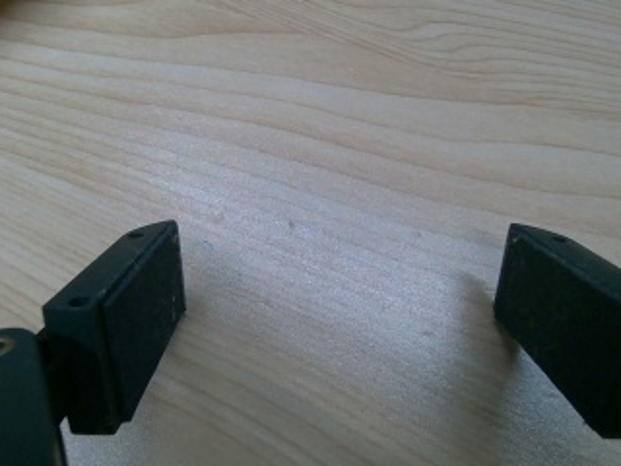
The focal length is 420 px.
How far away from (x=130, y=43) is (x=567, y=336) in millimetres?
153

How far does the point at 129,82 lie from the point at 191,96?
2.2 centimetres

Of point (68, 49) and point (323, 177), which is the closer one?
point (323, 177)

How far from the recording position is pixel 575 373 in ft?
0.228

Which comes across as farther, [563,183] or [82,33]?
[82,33]

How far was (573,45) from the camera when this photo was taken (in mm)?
146

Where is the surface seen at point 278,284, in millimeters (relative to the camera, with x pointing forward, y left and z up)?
(106, 8, -13)

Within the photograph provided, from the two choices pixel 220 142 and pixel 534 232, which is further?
pixel 220 142

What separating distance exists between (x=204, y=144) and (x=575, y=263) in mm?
99

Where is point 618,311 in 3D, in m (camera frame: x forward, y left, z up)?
(0.061, -0.044, -0.011)

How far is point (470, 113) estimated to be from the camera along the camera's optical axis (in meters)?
0.132

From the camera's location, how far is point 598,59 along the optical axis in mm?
143

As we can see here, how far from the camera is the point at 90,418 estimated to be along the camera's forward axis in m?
0.060

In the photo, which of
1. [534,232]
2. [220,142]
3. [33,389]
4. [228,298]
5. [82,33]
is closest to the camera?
[33,389]

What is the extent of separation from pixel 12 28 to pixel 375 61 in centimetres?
12.9

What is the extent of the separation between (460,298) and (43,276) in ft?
0.345

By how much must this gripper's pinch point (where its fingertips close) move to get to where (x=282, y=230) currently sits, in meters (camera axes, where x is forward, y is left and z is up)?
(0.000, 0.015, 0.007)

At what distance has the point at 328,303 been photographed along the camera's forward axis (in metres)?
0.104

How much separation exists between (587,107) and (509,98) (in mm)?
24

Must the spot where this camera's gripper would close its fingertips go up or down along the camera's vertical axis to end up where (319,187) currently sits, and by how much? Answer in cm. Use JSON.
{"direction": "up", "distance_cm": 1.9}

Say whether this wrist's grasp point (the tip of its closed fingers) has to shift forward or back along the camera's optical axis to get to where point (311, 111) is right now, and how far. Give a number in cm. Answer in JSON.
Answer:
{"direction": "forward", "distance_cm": 1.9}

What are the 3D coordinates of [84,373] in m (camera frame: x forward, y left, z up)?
(0.058, 0.031, -0.020)

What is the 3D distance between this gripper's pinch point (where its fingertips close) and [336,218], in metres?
0.011

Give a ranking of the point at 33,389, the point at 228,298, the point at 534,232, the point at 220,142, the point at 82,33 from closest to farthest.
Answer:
the point at 33,389 → the point at 534,232 → the point at 228,298 → the point at 220,142 → the point at 82,33

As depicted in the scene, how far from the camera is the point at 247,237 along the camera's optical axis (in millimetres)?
111

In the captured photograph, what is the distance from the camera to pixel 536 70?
141mm

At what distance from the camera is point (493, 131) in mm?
129
